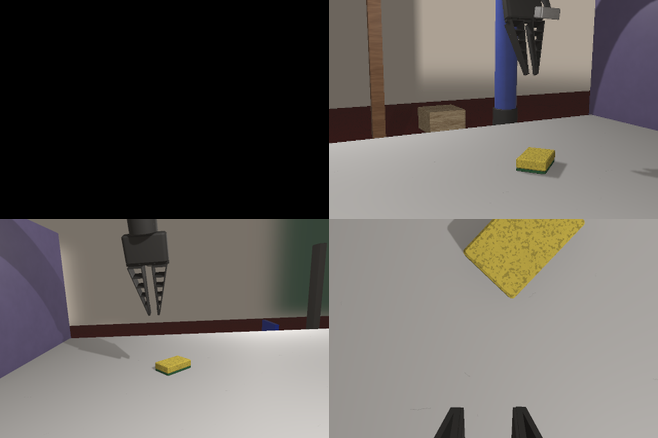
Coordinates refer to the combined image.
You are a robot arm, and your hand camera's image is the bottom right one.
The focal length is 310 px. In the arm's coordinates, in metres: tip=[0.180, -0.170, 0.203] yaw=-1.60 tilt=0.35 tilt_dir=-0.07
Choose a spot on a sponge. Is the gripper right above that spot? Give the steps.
Sponge: pixel (524, 236)
Where the gripper would land: (485, 339)
Error right in the picture ≈ 0.033 m
Error up in the picture ≈ 0.096 m
Picture right, in the arm's axes = (cos(yaw), sin(yaw)) = (cos(-1.60), sin(-1.60)) = (-0.029, -1.000)
Picture up, in the arm's axes = (-sin(yaw), cos(yaw)) = (1.000, -0.029)
Move = error right * picture right + error up * picture up = 0.033 * (-0.029, -1.000) + 0.096 * (1.000, -0.029) = (0.095, -0.036) m
Goal = tip + move = (0.180, -0.170) + (0.095, -0.036) = (0.275, -0.206) m
Length of the move = sqrt(0.095^2 + (-0.036)^2) = 0.102 m
Lined up (within 0.02 m)? 0.102 >= 0.02, so no
